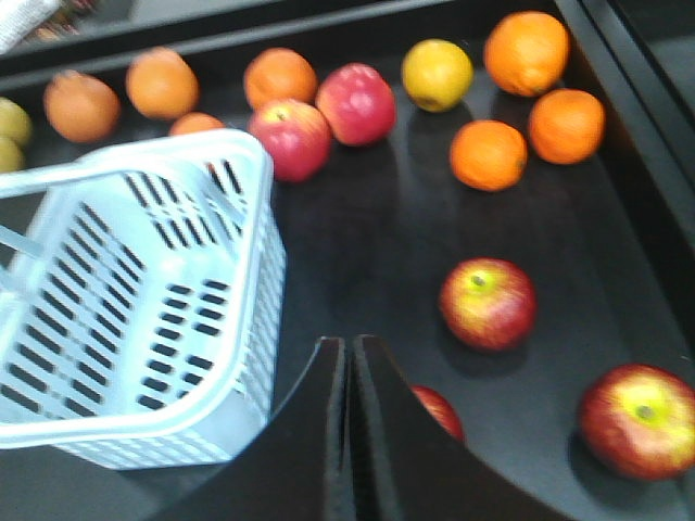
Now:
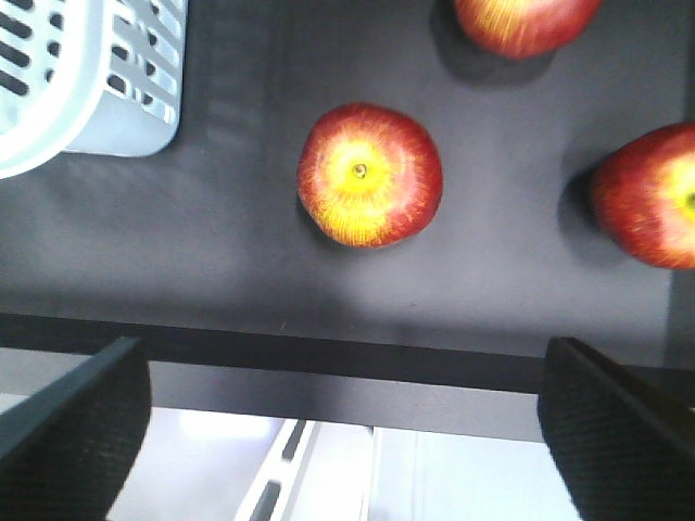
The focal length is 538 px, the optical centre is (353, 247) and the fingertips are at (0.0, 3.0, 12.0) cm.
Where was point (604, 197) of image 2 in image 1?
[582, 425]
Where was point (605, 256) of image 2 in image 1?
[621, 494]
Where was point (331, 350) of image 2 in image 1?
out of view
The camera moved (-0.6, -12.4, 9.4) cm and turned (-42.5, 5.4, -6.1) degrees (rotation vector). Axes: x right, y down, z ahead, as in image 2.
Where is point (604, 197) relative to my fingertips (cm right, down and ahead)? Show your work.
Match in image 1: (582, 425)
Lens distortion: small
Without the rotation = (582, 425) rotated by (42.5, -5.4, 6.1) degrees = (530, 29)
Parallax in y = 29 - 197 = -168 px
Pixels from centre = 29 - 247 = -218 px
Depth = (focal length × move down - pixels from centre × move ahead) / parallax = (538 × (-12.4) - (-218) × 9.4) / (-168) = (-6671.2 - (-2049.2)) / (-168) = -4622 / (-168) = 27.5 cm
Right of the camera ≈ 12.6 cm
Down from the camera ≈ -2.6 cm
Offset = (right, down, depth) - fingertips = (12.6, -2.6, 27.5) - (0.0, 3.0, 12.0) = (12.6, -5.6, 15.5) cm
If I closed now, would that point be between the fingertips? no
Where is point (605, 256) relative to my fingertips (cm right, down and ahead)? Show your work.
Match in image 1: (621, 494)
Lens distortion: small
Without the rotation = (621, 494) rotated by (42.5, -5.4, 6.1) degrees = (541, 95)
Parallax in y = 95 - 256 = -161 px
Pixels from centre = 95 - 247 = -152 px
Depth = (focal length × move down - pixels from centre × move ahead) / parallax = (538 × (-12.4) - (-152) × 9.4) / (-161) = (-6671.2 - (-1428.8)) / (-161) = -5242.4 / (-161) = 32.6 cm
Right of the camera ≈ 15.0 cm
Down from the camera ≈ 0.5 cm
Offset = (right, down, depth) - fingertips = (15.0, 0.5, 32.6) - (0.0, 3.0, 12.0) = (15.0, -2.5, 20.6) cm
If I closed now, would that point be between the fingertips? no
